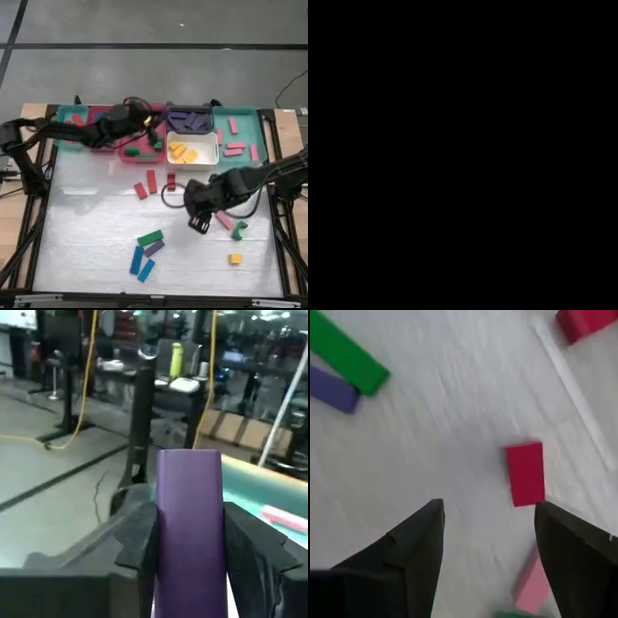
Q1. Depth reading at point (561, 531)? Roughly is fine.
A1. Around 8 cm.

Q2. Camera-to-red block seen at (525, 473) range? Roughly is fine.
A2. Around 25 cm.

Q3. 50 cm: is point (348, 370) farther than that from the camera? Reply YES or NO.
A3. NO

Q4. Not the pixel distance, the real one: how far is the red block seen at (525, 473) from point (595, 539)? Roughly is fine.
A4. Somewhere around 18 cm.

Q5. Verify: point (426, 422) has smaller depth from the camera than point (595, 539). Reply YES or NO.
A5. NO

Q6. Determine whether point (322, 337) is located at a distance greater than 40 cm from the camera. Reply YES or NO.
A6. NO

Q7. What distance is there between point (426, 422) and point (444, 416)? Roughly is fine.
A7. It's about 2 cm.

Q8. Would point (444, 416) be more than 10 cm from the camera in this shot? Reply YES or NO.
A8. YES

